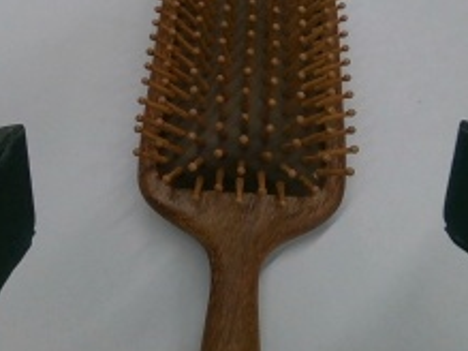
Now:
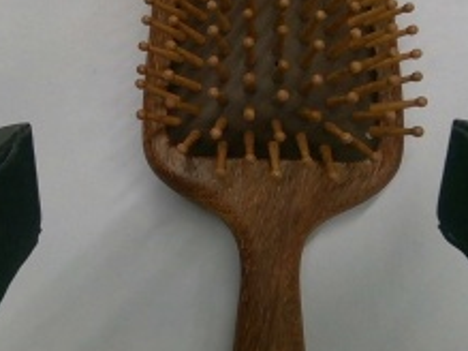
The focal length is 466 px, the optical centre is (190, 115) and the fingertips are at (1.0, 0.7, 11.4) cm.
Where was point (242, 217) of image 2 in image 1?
[213, 236]
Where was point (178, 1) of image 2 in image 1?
[170, 67]
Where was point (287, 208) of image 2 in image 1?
[249, 231]
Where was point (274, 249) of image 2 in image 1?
[237, 263]
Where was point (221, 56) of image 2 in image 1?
[200, 110]
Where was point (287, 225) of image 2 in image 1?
[249, 244]
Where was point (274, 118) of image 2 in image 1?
[240, 159]
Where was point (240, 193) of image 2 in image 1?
[212, 218]
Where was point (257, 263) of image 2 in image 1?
[223, 274]
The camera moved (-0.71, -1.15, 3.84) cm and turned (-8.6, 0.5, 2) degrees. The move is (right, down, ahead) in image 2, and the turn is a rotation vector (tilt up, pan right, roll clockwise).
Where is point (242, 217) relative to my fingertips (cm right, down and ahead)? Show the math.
In image 1: (213, 236)
Lens distortion: small
With the camera's turn undone = (213, 236) rotated by (8.6, -0.5, -2) degrees = (211, 163)
Shift in y = 163 - 217 = -54 px
Pixels from centre = 163 - 115 = 48 px
Depth = (focal length * move down - pixels from centre * move ahead) / shift = (466 * (-1.15) - 48 * 3.84) / (-54) = (-535.9 - 184.32) / (-54) = -720.22 / (-54) = 13.3 cm
Right of the camera = (x - centre x) * depth / focal length = (242 - 190) * 13.3 / 466 = 1.5 cm
Down from the camera = (y - centre y) * depth / focal length = (217 - 115) * 13.3 / 466 = 2.9 cm
Offset = (right, down, depth) - fingertips = (1.5, 2.9, 13.3) - (1.0, 0.7, 11.4) = (0.5, 2.2, 1.9) cm
Is that point where the fingertips would close? no
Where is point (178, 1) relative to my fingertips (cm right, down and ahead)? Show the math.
In image 1: (170, 67)
Lens distortion: small
With the camera's turn undone = (170, 67) rotated by (8.6, -0.5, -2) degrees = (162, -5)
Shift in x = 162 - 178 = -16 px
Pixels from centre = 162 - 190 = -28 px
Depth = (focal length * move right - pixels from centre * move ahead) / shift = (466 * (-0.71) - (-28) * 3.84) / (-16) = (-330.86 - (-107.52)) / (-16) = -223.34 / (-16) = 14.0 cm
Right of the camera = (x - centre x) * depth / focal length = (178 - 190) * 14.0 / 466 = -0.4 cm
Down from the camera = (y - centre y) * depth / focal length = (1 - 115) * 14.0 / 466 = -3.4 cm
Offset = (right, down, depth) - fingertips = (-0.4, -3.4, 14.0) - (1.0, 0.7, 11.4) = (-1.4, -4.1, 2.6) cm
Is that point where the fingertips would close? no
